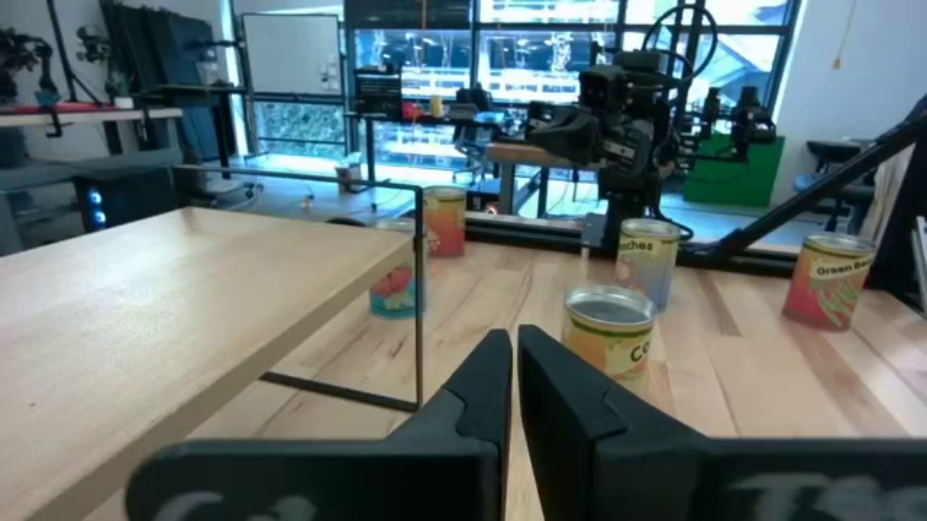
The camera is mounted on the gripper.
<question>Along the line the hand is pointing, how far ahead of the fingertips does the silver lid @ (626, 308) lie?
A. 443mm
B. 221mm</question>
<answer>B</answer>
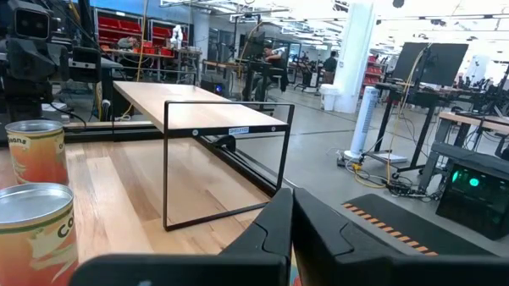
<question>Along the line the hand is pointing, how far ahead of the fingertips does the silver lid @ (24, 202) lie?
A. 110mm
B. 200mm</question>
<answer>A</answer>
